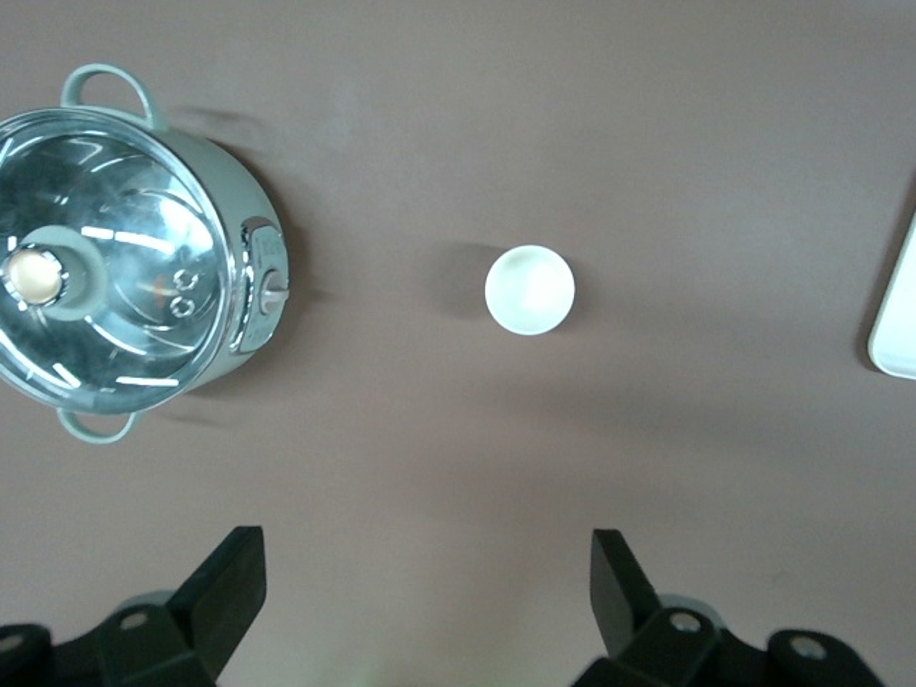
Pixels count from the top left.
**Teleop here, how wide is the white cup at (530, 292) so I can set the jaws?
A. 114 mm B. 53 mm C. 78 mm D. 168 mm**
C

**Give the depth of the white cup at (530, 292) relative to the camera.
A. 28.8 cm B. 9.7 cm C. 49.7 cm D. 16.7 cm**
C

